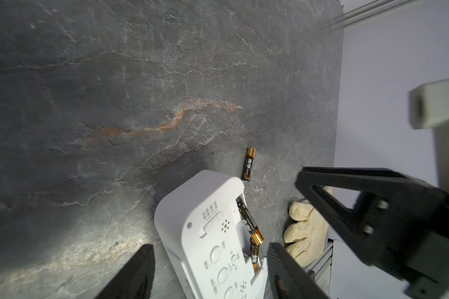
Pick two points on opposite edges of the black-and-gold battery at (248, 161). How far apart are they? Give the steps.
Physical span ≈ 4.1 cm
Edges: (244, 180), (252, 148)
Apparent span = √((252 − 244)² + (180 − 148)²) = 33 px
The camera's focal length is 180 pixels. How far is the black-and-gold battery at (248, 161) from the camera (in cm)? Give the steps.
Depth = focal length × physical span ÷ apparent span = 180 × 4.1 ÷ 33 = 22.4 cm
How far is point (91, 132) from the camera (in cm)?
12.0
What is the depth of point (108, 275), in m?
0.131
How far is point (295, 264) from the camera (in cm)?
7.6
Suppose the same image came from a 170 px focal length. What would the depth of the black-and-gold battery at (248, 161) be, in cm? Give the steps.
Depth = focal length × physical span ÷ apparent span = 170 × 4.1 ÷ 33 = 21.1 cm
